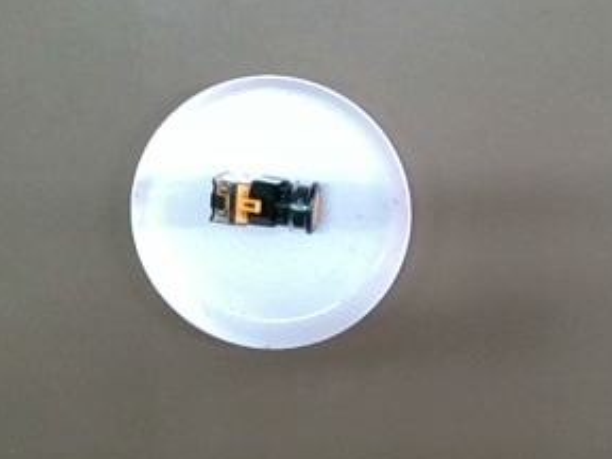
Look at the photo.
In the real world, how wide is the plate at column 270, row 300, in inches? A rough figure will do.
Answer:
7 inches
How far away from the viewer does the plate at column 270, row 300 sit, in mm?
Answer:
574 millimetres
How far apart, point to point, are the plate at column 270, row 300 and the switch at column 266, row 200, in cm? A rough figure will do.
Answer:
8 centimetres
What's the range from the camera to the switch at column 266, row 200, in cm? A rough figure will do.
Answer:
52 centimetres
